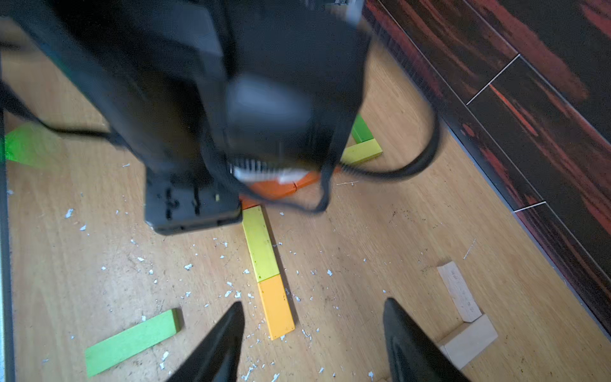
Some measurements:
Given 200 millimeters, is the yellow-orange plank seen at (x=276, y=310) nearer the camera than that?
no
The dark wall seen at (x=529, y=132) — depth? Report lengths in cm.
38.6
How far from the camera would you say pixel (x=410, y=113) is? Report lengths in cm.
47.4
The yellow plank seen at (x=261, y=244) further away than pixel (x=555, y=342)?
no
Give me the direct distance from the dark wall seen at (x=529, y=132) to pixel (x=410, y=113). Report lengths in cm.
20.3
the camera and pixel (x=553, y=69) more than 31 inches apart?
no
